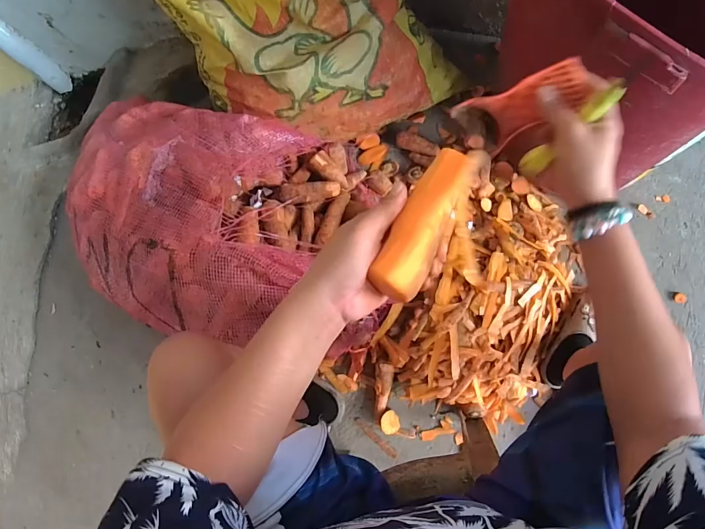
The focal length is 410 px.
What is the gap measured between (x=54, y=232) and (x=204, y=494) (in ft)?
3.824

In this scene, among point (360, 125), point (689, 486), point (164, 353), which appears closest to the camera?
point (689, 486)

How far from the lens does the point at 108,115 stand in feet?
2.457

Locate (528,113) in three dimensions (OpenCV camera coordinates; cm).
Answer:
(14.8, -13.4, 31.0)

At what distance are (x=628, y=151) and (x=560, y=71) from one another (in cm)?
32.9

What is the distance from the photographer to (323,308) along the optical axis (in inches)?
11.93

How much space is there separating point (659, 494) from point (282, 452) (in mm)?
325

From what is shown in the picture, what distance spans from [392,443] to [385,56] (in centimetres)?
73.8

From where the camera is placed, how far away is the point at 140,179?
64.6 cm

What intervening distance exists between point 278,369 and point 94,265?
0.592m

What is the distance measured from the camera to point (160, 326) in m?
0.687

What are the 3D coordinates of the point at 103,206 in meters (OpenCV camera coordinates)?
(-0.448, -0.117, 0.631)

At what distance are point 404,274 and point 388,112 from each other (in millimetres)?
553

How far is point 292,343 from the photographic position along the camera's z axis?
0.299m

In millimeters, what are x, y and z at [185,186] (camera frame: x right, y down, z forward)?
(-285, -139, 650)

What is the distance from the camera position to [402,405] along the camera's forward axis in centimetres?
76.0

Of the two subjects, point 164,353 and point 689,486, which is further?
point 164,353

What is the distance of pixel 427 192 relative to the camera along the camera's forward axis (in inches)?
12.08

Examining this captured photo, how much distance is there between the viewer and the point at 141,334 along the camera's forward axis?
91.4cm

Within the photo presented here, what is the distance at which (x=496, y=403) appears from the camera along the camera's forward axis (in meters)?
0.717

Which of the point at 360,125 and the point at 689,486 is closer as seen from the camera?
the point at 689,486

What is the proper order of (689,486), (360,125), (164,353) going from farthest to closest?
(360,125) > (164,353) > (689,486)
